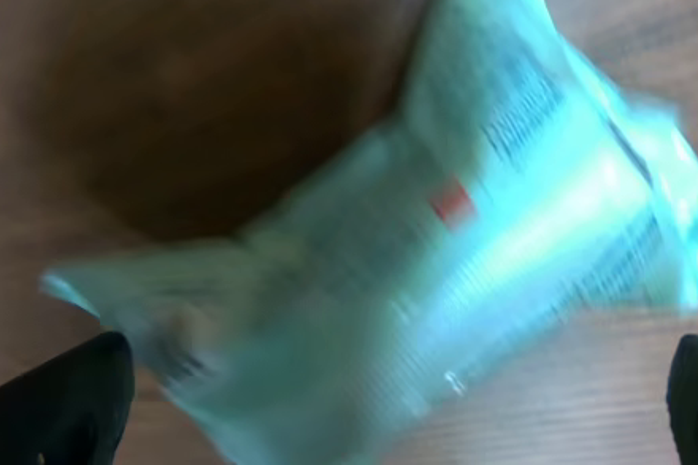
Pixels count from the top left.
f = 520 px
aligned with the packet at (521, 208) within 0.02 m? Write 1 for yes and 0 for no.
0
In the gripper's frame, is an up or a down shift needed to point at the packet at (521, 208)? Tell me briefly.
You'd move up.
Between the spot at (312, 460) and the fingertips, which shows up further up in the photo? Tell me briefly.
The fingertips are further up in the photo.
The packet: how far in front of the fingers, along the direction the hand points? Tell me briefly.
The packet: 0.01 m.
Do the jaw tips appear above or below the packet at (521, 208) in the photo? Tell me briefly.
In the photo, the jaw tips are below the packet at (521, 208).
